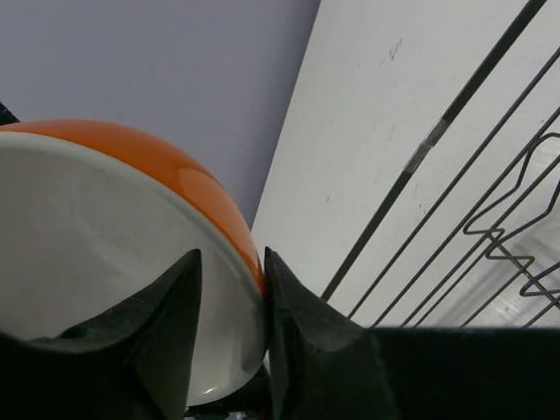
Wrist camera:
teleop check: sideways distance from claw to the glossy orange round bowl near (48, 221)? I'd say 74 millimetres to the left.
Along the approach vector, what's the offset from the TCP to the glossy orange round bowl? Close to 15 millimetres.
